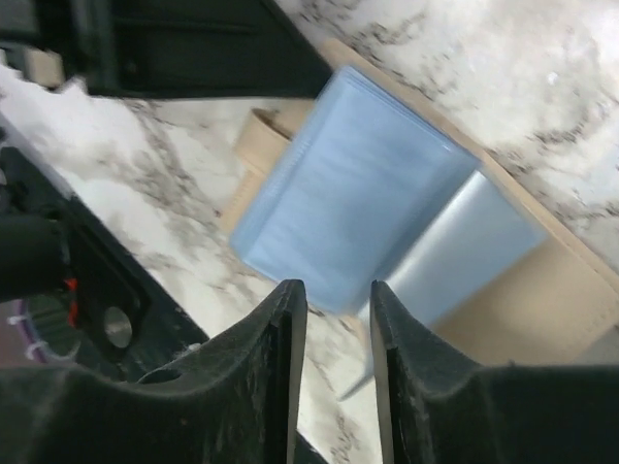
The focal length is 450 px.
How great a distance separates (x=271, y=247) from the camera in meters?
0.197

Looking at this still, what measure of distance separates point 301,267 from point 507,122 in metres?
0.103

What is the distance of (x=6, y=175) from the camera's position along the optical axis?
0.388 m

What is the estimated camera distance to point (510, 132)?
169mm

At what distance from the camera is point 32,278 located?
32.6cm

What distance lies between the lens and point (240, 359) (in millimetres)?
83

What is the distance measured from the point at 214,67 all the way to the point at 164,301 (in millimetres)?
189

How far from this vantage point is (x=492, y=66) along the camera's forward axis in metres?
0.169

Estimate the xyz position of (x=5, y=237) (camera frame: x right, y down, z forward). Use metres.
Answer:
(-0.201, 0.004, 0.316)

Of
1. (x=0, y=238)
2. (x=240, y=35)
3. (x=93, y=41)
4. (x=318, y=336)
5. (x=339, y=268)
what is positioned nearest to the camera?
(x=93, y=41)

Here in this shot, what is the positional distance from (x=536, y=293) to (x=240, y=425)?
0.143 metres

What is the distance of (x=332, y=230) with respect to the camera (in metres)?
0.188

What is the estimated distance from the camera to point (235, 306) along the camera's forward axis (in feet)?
0.884

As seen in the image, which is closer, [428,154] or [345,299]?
[428,154]

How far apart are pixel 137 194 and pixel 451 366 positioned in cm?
27.3

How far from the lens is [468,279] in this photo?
6.73 inches

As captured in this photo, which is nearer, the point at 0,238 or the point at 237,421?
the point at 237,421

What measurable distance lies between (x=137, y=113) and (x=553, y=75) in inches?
9.55

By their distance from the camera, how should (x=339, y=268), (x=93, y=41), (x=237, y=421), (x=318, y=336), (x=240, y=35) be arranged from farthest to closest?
(x=318, y=336) → (x=339, y=268) → (x=240, y=35) → (x=93, y=41) → (x=237, y=421)

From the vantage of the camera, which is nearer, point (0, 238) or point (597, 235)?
point (597, 235)

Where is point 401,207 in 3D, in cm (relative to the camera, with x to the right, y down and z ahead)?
(3.7, -1.0, 17.7)

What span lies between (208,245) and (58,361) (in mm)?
217

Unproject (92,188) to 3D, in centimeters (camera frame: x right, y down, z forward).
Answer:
(-15.5, -3.1, 33.6)
